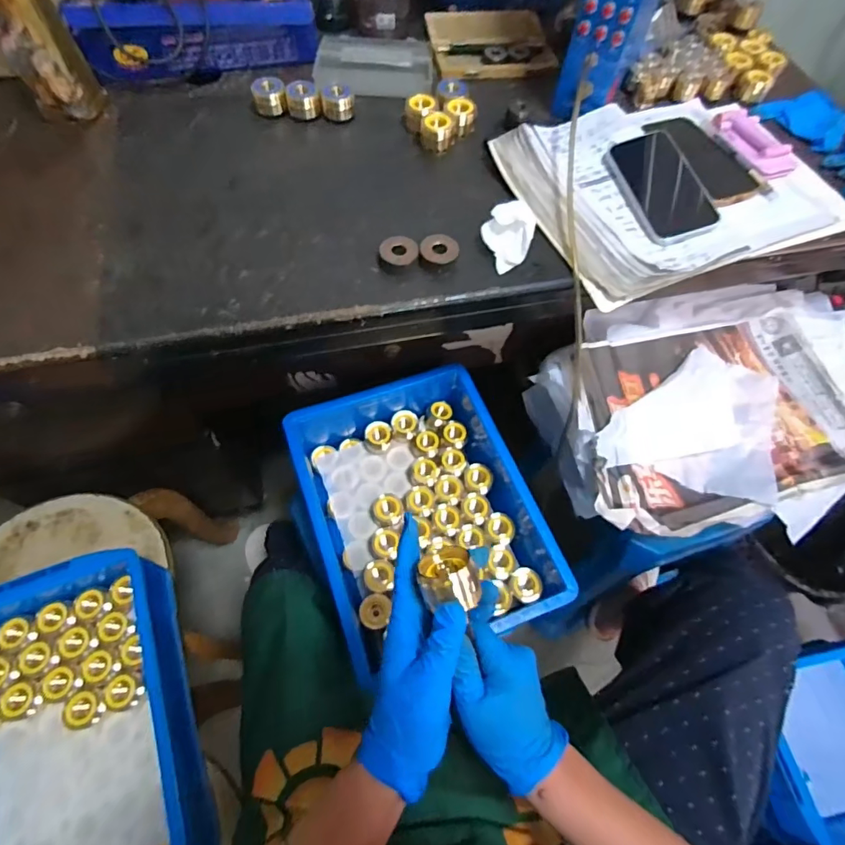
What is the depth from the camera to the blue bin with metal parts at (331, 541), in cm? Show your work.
Opposite edges: (401, 379), (503, 633)
True size across the line of sight ≈ 36.4 cm
Size in the image = √((503 - 401)² + (633 - 379)²) = 274 px
Focal length ≈ 470 px
Depth = focal length · true size / size in the image = 470 · 36.4 / 274 = 62.4 cm
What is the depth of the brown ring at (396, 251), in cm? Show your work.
Opposite edges: (378, 251), (418, 251)
True size across the line of sight ≈ 4.2 cm
Size in the image = 418 - 378 = 40 px
Depth = focal length · true size / size in the image = 470 · 4.2 / 40 = 49.4 cm
